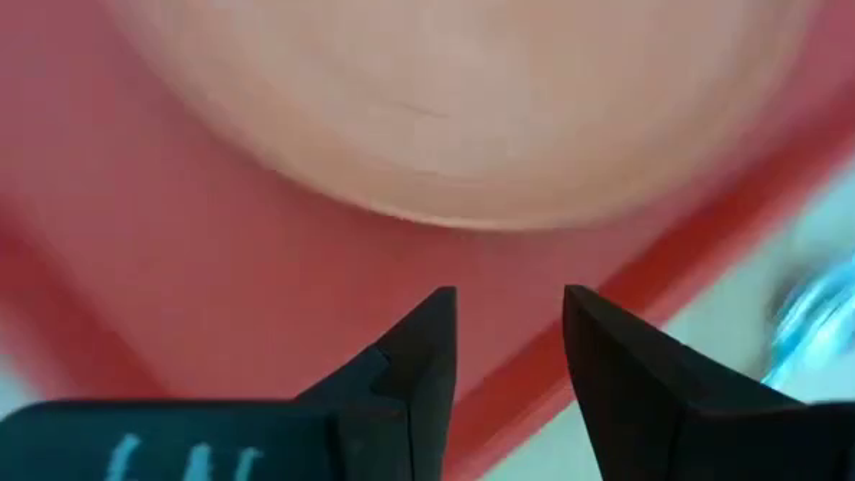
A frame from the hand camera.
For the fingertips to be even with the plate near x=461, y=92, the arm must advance 8.9cm.
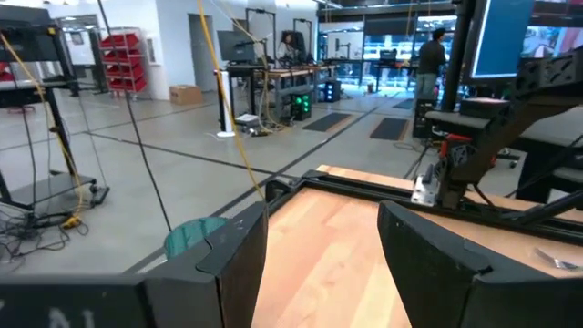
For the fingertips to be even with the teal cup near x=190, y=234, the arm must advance 21.9cm.
